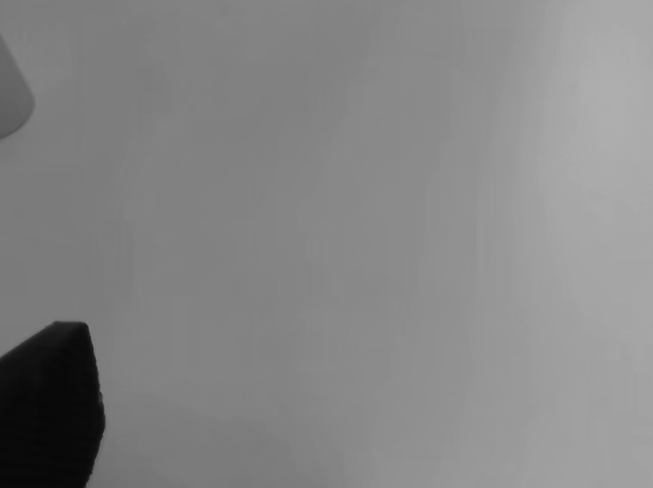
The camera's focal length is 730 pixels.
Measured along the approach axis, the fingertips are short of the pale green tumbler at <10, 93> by 37.0 cm.
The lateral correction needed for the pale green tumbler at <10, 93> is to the left.
